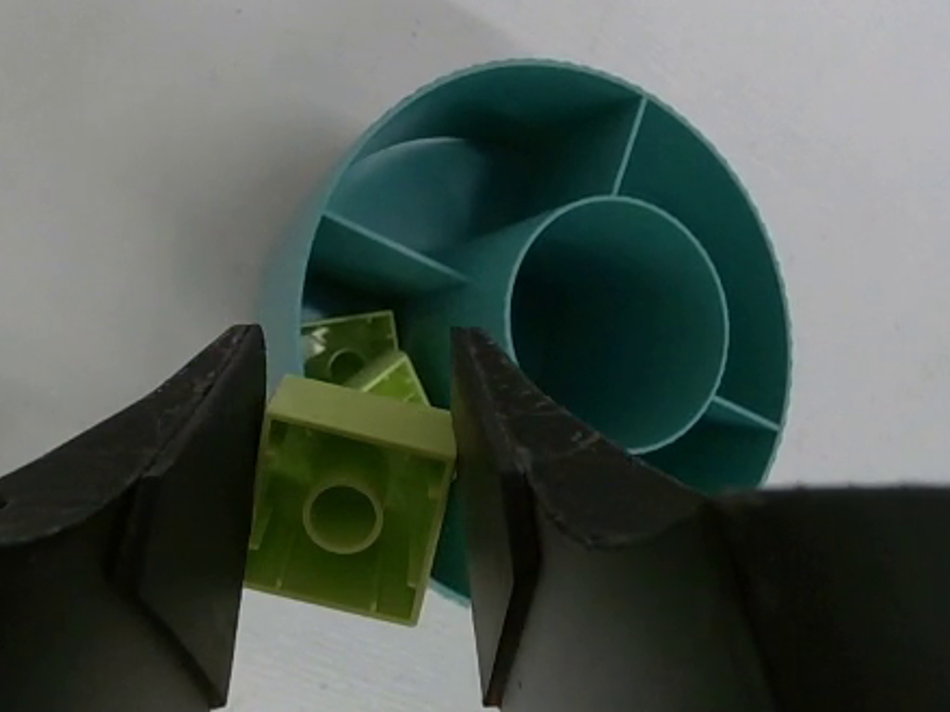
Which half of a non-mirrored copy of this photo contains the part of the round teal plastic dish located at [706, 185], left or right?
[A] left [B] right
B
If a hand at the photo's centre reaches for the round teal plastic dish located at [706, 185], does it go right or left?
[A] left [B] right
B
